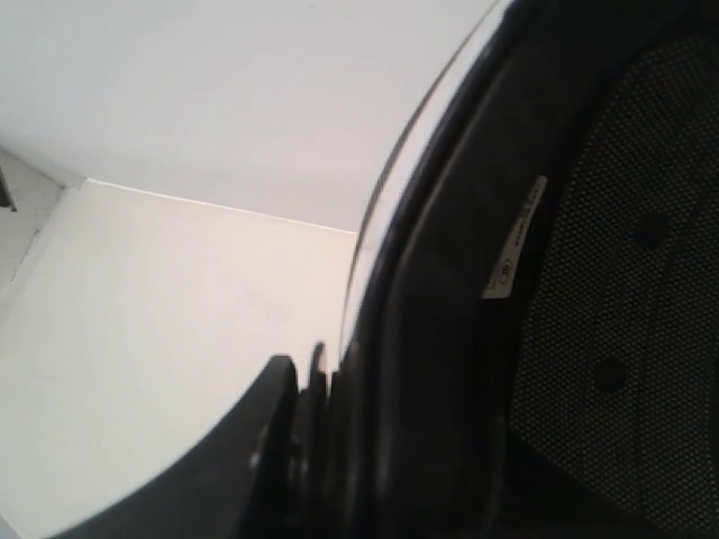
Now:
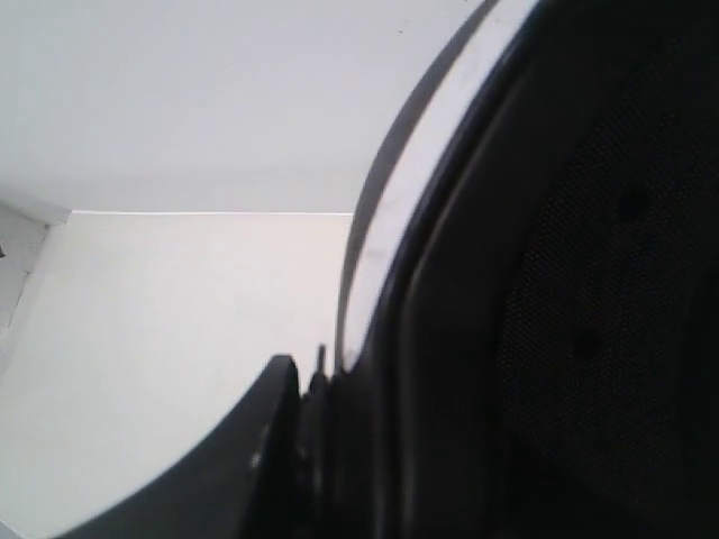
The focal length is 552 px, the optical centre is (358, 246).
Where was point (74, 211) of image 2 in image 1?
[89, 179]
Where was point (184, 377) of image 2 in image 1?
[172, 372]
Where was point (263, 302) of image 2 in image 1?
[262, 310]
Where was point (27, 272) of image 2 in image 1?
[36, 230]
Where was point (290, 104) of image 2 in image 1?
[317, 123]
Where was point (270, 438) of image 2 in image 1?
on the gripper
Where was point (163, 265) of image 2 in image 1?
[169, 251]
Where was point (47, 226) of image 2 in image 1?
[62, 188]
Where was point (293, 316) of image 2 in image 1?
[291, 331]
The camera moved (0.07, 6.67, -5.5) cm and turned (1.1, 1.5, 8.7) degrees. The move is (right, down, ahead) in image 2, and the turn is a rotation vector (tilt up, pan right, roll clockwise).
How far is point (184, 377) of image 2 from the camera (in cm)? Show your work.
Same point in image 1: (172, 372)
Lens distortion: small
With the camera's turn undone = (172, 372) rotated by (-1.1, -1.5, -8.7) degrees = (177, 413)
Shift in y = 413 - 377 = 36 px
Pixels from centre = 413 - 246 = 167 px
Depth = (focal length * move down - pixels from centre * move ahead) / shift = (552 * 6.67 - 167 * (-5.5)) / 36 = (3681.84 - (-918.5)) / 36 = 4600.34 / 36 = 127.8 cm
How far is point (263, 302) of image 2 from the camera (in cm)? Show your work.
Same point in image 1: (262, 310)
Lens distortion: small
With the camera's turn undone = (262, 310) rotated by (-1.1, -1.5, -8.7) degrees = (259, 336)
Shift in y = 336 - 302 = 34 px
Pixels from centre = 336 - 246 = 90 px
Depth = (focal length * move down - pixels from centre * move ahead) / shift = (552 * 6.67 - 90 * (-5.5)) / 34 = (3681.84 - (-495)) / 34 = 4176.84 / 34 = 122.8 cm
